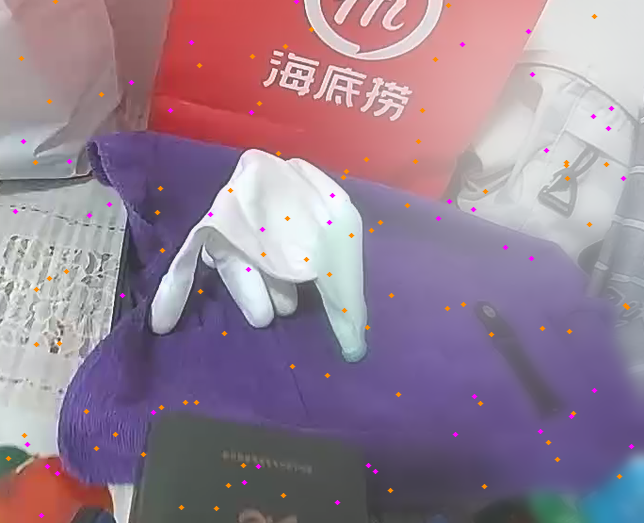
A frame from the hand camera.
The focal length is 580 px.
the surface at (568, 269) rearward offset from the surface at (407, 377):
110 mm.
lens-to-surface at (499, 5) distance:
343 mm.
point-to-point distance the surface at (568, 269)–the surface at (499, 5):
206 mm.
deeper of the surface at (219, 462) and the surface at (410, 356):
The surface at (410, 356).
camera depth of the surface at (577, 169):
442 mm.
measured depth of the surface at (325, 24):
339 mm.
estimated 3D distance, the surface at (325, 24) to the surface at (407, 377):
217 mm.
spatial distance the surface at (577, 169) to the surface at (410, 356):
236 mm.
